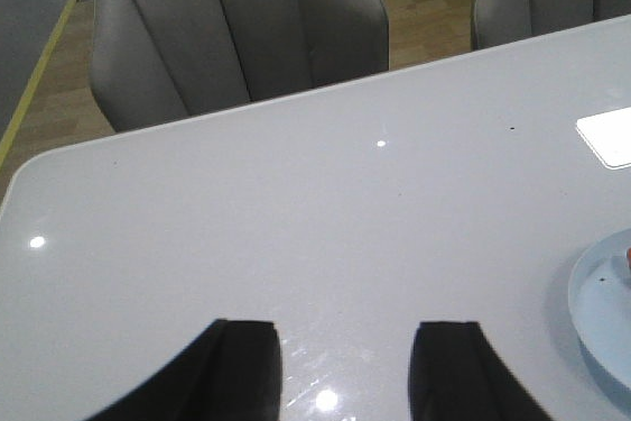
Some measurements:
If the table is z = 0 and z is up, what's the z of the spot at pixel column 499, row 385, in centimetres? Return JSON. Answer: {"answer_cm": 32.3}
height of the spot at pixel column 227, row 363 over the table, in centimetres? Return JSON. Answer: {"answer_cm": 32.4}
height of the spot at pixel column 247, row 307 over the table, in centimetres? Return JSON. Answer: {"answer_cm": 0.0}
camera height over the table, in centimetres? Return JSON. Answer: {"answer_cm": 40.9}
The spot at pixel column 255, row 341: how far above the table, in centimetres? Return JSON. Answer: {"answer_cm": 32.1}
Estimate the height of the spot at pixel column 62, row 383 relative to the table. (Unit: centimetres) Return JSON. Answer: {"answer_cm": 0.0}
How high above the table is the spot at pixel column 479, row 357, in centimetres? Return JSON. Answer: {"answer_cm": 31.9}
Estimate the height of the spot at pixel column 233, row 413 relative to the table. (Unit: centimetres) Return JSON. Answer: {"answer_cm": 33.0}
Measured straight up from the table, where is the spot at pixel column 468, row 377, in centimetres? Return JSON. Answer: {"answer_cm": 32.2}
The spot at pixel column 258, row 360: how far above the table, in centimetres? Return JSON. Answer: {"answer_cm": 32.3}
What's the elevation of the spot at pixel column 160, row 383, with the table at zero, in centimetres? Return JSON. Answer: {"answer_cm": 33.3}
